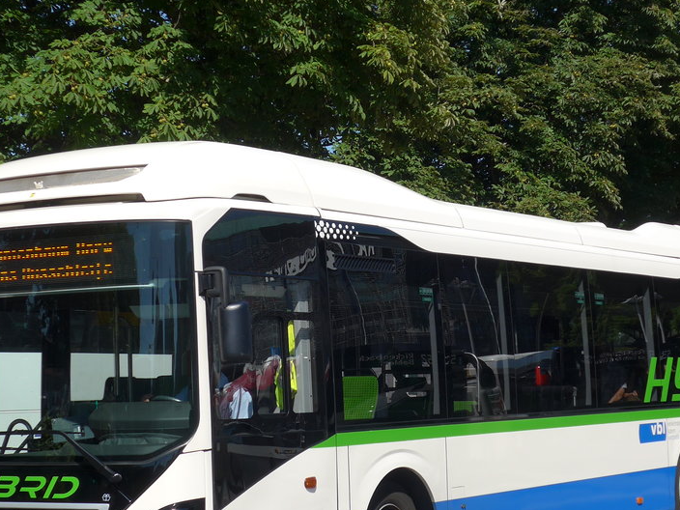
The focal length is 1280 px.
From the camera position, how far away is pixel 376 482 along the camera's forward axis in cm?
894

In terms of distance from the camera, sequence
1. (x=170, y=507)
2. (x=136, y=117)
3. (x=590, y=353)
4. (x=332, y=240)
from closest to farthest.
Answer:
1. (x=170, y=507)
2. (x=332, y=240)
3. (x=590, y=353)
4. (x=136, y=117)

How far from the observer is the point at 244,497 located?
25.3ft

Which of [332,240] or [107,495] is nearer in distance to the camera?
[107,495]

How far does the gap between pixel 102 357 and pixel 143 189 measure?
41.7 inches

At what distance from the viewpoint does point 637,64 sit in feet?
85.9

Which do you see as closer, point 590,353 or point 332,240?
point 332,240

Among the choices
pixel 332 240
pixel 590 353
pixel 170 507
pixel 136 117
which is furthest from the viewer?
pixel 136 117

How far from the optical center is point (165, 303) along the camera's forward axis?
7.56 m

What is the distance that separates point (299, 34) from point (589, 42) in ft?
38.8

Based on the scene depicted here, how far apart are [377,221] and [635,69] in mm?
17898

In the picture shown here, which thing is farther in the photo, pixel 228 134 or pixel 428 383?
pixel 228 134

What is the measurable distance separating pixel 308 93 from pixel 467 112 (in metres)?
7.78

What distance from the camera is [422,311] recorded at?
9.72m

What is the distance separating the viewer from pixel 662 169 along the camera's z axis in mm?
29540

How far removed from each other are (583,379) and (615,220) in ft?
60.4

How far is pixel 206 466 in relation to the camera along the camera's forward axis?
746 centimetres

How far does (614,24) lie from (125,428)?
72.2ft

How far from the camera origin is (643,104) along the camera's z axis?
1018 inches

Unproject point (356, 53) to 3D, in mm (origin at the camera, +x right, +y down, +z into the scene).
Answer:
(239, -2818, 18018)

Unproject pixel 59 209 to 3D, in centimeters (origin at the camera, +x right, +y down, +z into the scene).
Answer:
(-172, -28, 792)

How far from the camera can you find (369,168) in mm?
23867

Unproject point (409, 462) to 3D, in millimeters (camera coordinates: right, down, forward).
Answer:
(505, 1515, 9306)
